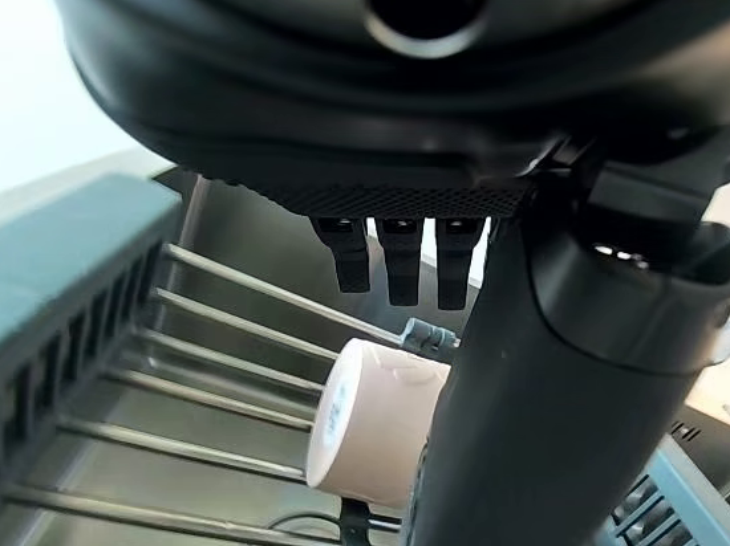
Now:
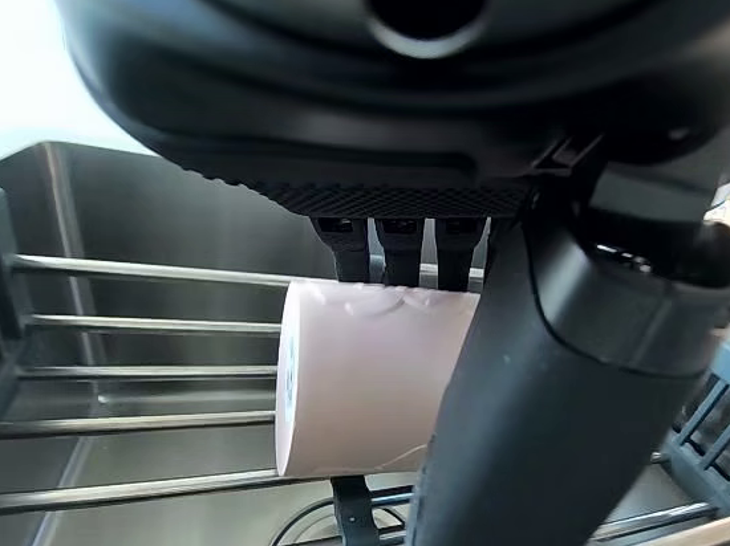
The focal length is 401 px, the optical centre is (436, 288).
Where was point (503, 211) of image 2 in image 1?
on the gripper
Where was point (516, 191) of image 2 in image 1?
on the gripper
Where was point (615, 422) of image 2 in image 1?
on the gripper
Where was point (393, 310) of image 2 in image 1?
[440, 381]
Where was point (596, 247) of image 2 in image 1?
on the gripper
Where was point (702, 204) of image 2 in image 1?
on the gripper
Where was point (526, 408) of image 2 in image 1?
on the gripper
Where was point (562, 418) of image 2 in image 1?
on the gripper
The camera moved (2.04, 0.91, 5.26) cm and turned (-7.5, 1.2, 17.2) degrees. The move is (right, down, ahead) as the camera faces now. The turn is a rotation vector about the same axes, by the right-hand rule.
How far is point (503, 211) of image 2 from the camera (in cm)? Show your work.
Same point in image 1: it moves with the camera, so can't triangulate
Depth by eye ≈ 8.4 cm
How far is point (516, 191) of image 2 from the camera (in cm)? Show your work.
Same point in image 1: it moves with the camera, so can't triangulate
Depth by eye ≈ 7.6 cm
